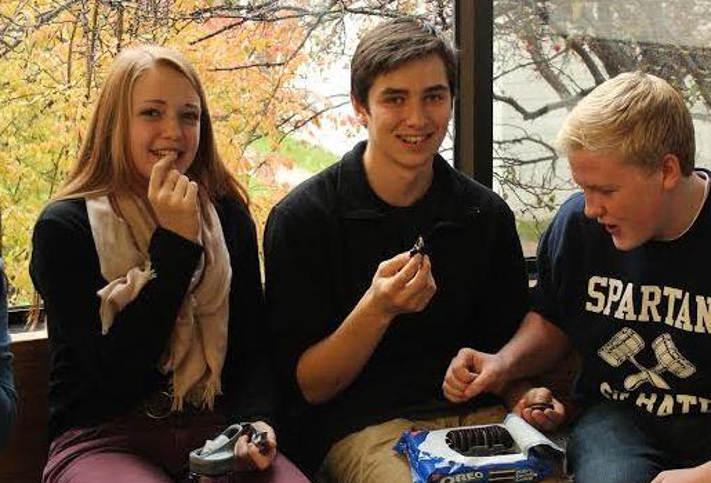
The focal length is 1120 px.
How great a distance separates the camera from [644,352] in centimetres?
199

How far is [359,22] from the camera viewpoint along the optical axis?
2.64m

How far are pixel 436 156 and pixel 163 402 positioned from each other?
2.31 ft

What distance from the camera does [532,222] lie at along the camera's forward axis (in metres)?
2.84

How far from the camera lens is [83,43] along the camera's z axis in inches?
93.2

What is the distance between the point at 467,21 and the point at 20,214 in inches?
42.9

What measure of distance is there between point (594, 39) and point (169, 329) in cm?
155

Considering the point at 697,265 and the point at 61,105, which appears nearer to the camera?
the point at 697,265

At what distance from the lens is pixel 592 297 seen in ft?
6.68

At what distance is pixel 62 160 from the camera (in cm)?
236

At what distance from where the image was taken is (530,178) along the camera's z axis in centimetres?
282

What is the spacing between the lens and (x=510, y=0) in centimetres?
278

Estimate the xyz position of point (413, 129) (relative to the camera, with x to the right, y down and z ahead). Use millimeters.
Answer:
(104, -203, 2036)

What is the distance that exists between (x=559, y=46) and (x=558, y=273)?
0.96m

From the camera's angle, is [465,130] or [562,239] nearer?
[562,239]

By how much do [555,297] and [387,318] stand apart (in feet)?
1.24

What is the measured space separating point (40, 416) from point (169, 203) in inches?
23.8

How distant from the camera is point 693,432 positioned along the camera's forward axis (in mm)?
1942

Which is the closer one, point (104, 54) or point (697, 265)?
point (697, 265)

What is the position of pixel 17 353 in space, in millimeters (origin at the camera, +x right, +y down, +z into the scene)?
(-655, 218, 2140)

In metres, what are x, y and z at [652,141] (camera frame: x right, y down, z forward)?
(0.49, -0.17, 1.89)
